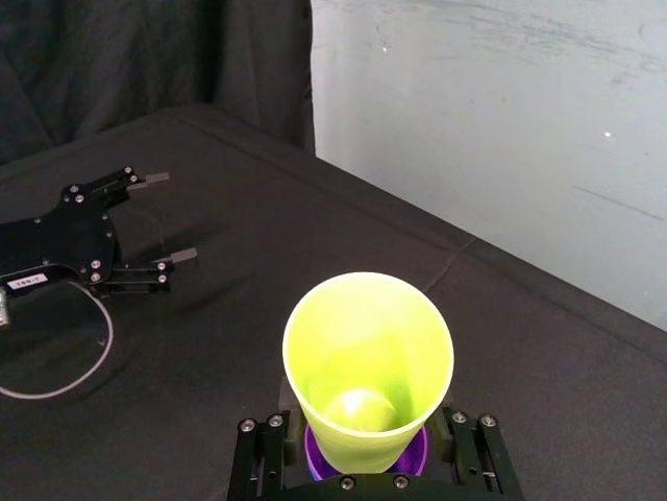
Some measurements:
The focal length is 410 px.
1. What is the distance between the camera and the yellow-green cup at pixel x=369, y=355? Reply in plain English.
It's 183 mm away.
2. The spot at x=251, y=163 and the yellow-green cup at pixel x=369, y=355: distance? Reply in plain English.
Roughly 471 mm in a straight line.
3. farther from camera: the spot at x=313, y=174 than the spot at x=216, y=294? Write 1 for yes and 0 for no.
1
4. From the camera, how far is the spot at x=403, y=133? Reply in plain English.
Close to 810 mm.
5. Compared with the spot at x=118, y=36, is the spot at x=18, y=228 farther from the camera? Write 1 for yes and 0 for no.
0
